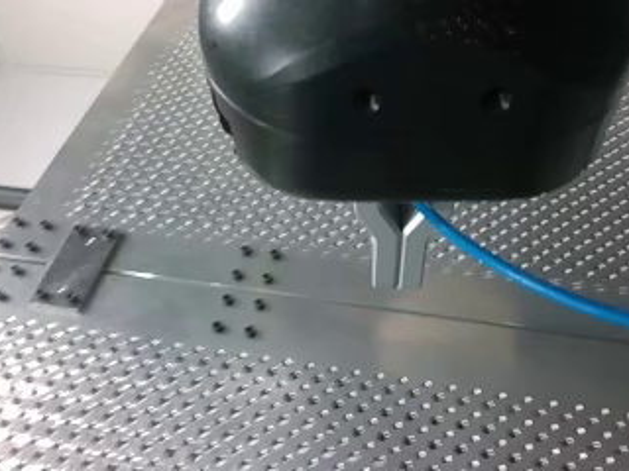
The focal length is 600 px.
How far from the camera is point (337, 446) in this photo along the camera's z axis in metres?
0.458

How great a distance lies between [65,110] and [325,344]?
1676 mm

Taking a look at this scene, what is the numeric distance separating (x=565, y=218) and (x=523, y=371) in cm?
18.7

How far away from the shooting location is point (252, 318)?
21.29 inches

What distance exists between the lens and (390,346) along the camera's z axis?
1.679 feet

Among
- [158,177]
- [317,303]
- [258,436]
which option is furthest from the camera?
[158,177]

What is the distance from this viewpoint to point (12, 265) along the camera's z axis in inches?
23.76

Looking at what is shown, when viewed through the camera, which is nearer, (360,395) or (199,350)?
(360,395)

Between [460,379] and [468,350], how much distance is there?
1.17 inches

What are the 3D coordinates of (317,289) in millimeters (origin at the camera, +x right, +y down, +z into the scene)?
(3, 51, 557)

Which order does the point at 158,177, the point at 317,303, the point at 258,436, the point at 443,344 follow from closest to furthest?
the point at 258,436 < the point at 443,344 < the point at 317,303 < the point at 158,177

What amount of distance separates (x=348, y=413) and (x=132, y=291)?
0.780 ft

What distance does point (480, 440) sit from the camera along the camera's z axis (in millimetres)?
452

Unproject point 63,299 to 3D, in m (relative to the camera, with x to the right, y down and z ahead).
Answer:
(-0.231, 0.059, 0.567)

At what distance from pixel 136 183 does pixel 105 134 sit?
0.101 m

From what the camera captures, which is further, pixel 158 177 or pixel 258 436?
pixel 158 177

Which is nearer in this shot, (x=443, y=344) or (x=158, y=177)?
(x=443, y=344)

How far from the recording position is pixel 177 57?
2.710 ft

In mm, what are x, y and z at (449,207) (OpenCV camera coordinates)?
(139, -30, 611)

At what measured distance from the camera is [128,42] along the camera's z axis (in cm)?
185.9

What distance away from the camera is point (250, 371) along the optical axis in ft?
1.670

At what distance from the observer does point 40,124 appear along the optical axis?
6.210 ft

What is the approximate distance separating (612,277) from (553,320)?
81 mm
